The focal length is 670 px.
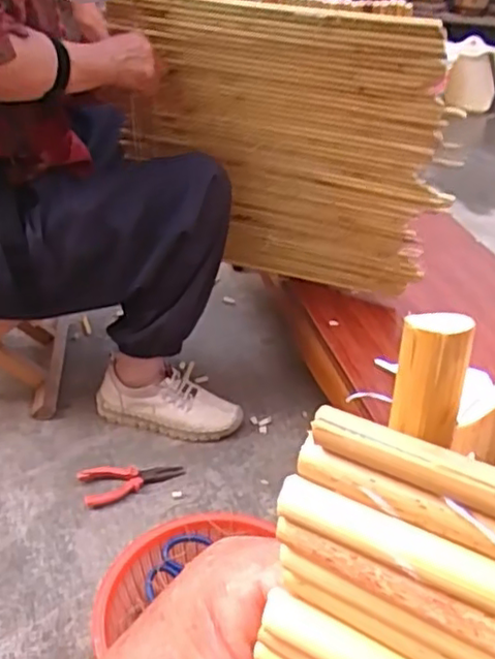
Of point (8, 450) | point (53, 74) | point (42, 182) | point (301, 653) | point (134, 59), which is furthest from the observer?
point (8, 450)

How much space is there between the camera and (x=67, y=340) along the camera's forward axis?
125.8 centimetres

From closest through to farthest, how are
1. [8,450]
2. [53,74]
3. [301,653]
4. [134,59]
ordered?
[301,653] → [53,74] → [134,59] → [8,450]

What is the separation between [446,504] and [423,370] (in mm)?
24

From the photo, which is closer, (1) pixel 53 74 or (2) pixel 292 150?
(1) pixel 53 74

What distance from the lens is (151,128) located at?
40.45 inches

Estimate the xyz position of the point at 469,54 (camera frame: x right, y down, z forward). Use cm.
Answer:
(85.8, -106.4, 258.8)

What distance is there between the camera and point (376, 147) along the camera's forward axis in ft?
2.931

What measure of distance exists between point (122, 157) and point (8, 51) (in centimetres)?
40.5

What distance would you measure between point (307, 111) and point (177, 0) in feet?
0.700

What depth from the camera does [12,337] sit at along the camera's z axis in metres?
1.229

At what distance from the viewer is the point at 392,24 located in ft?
2.446

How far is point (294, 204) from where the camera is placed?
104.0 cm

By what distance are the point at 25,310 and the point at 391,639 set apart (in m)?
0.919

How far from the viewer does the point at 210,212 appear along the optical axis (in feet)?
3.149

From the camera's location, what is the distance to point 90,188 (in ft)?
3.078

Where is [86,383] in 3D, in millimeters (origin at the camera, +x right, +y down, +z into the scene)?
(-291, 98, 1219)

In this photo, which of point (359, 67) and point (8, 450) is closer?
point (359, 67)

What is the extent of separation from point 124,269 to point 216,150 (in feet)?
0.763

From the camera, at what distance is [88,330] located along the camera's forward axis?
51.68 inches

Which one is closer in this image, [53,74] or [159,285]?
[53,74]

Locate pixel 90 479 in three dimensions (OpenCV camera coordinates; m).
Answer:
(-0.233, 0.223, 1.002)

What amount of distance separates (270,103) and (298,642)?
861 mm
